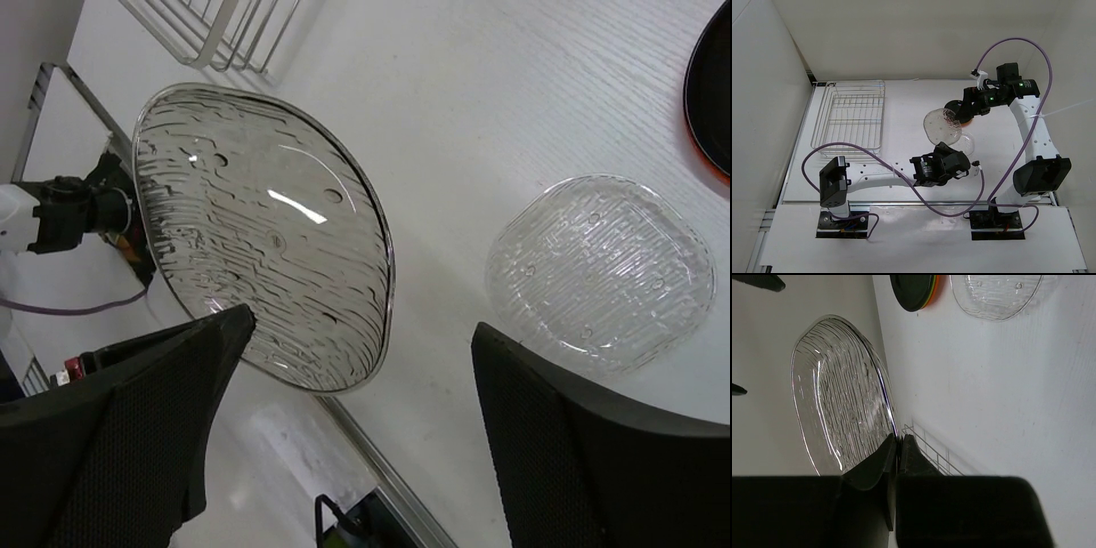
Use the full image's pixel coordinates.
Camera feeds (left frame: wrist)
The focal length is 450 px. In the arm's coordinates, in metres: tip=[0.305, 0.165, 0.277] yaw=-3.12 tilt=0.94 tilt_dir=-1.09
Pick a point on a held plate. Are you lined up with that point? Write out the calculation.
Held plate: at (264, 226)
Going straight down, the gripper lands at: (521, 280)
Gap right in the image ≈ -0.071 m
Gap up in the image ≈ 0.038 m
Image right, in the arm's axes = (cos(yaw), sin(yaw)) = (cos(-3.12), sin(-3.12)) = (-1.000, -0.022)
Image up, in the arm's axes = (-sin(yaw), cos(yaw)) = (0.022, -1.000)
Move = gap right × image right + gap up × image up = -0.071 × (-1.000, -0.022) + 0.038 × (0.022, -1.000) = (0.072, -0.036) m
New position = tip + move = (0.305, 0.165) + (0.072, -0.036) = (0.377, 0.129) m
Length of the move = √(0.072² + (-0.036)²) = 0.080 m
Lined up (within 0.02 m)? 0.080 ≥ 0.02, so no
